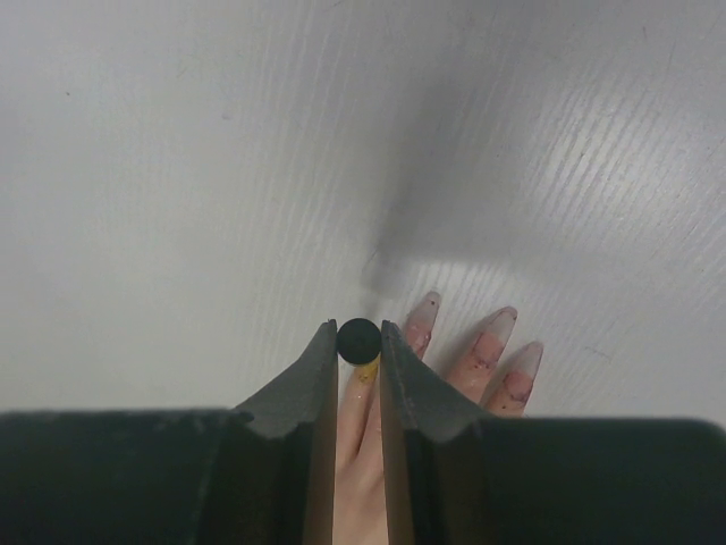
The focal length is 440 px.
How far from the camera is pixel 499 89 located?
0.141 meters

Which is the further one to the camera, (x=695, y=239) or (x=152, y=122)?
(x=152, y=122)

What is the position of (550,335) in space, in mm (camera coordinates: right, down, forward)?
(73, 23, 174)

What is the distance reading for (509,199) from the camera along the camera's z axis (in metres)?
0.155

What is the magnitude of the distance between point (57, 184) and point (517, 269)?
0.211 meters

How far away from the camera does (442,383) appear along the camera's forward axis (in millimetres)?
92

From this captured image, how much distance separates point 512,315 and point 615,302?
3.7 cm

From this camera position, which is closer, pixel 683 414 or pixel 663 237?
pixel 663 237

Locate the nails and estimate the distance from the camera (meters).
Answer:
(423, 309), 0.182 meters

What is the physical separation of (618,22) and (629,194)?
0.169 ft

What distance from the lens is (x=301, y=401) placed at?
0.268ft

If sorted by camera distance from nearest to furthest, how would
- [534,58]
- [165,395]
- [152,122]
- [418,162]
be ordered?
[534,58] → [418,162] → [152,122] → [165,395]

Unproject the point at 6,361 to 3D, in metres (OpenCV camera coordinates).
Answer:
(-0.234, 0.054, 0.286)

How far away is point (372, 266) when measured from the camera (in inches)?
7.13

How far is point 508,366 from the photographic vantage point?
18.1 centimetres

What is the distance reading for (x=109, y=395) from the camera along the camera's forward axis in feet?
0.891

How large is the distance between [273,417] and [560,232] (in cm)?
12.4

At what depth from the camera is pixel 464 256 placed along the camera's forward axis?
0.169 metres
